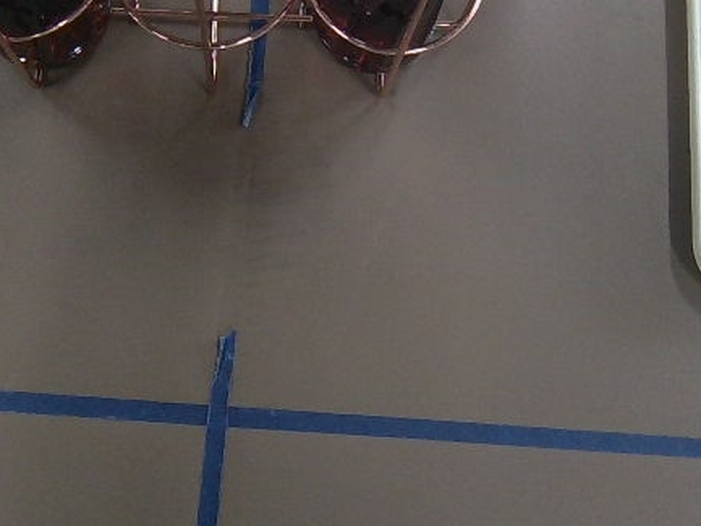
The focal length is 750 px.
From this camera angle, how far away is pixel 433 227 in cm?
39.1

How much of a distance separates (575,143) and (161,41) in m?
0.228

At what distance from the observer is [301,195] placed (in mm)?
387

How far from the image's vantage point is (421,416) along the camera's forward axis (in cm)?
37.6

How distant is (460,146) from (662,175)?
0.368 feet

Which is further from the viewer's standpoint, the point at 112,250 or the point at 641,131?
the point at 641,131

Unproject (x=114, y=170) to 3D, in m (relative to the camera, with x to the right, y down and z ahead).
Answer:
(-0.119, -0.047, 0.379)

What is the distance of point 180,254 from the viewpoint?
37.6 cm

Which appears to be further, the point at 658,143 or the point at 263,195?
the point at 658,143

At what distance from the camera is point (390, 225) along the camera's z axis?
389 mm

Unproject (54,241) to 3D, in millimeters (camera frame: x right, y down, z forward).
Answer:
(-146, -10, 371)

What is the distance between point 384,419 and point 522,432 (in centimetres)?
7.0

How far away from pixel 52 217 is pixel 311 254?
0.130 m

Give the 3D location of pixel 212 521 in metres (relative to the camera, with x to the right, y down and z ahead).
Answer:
(-0.065, 0.122, 0.358)

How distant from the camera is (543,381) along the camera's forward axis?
0.384m

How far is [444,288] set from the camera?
38.7 cm

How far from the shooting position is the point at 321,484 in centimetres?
36.6

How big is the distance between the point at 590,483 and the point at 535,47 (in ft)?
0.760

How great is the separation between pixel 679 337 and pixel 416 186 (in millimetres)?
158

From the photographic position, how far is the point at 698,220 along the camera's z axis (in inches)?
15.75
